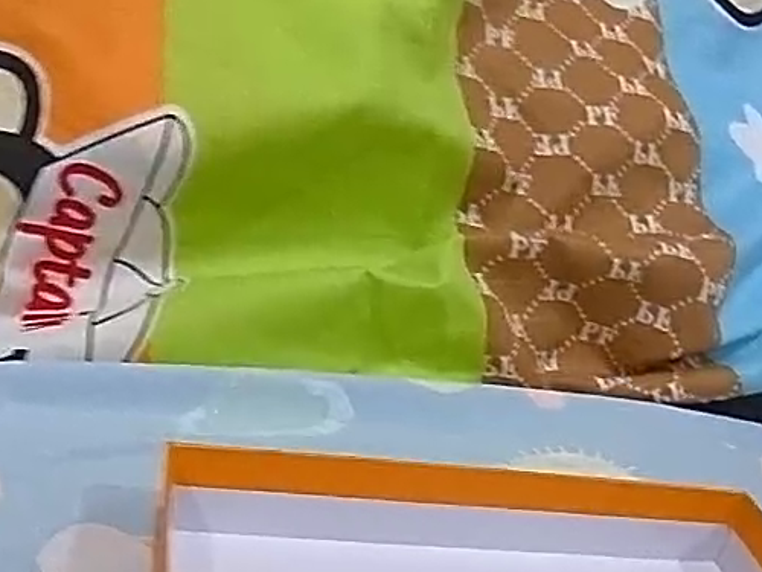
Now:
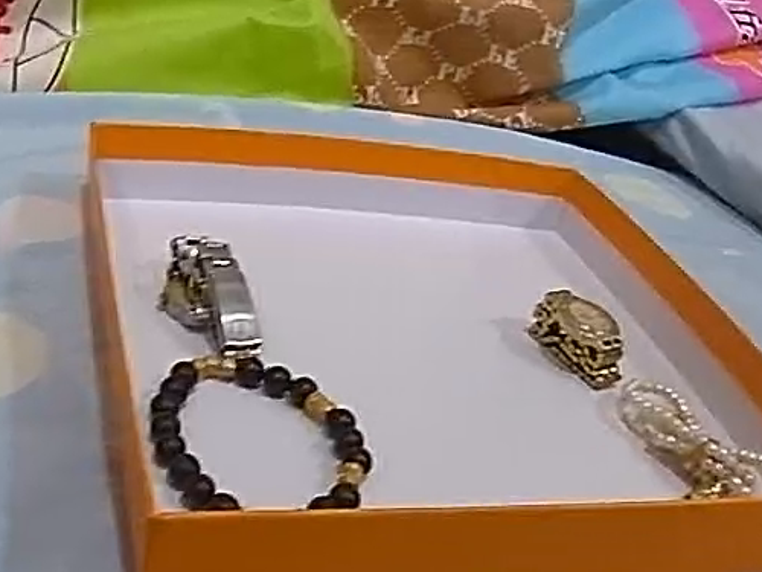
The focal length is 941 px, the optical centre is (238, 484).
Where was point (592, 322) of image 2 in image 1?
out of view
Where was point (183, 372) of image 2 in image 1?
out of view
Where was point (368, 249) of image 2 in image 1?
out of view
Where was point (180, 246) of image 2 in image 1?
out of view
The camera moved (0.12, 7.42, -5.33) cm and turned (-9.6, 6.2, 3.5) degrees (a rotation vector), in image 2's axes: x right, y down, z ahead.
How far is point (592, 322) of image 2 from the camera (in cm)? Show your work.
Same point in image 1: out of view, so can't triangulate
Depth by eye: about 28.9 cm
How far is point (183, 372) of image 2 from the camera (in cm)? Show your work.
Same point in image 1: out of view, so can't triangulate
Depth by eye: about 25.1 cm
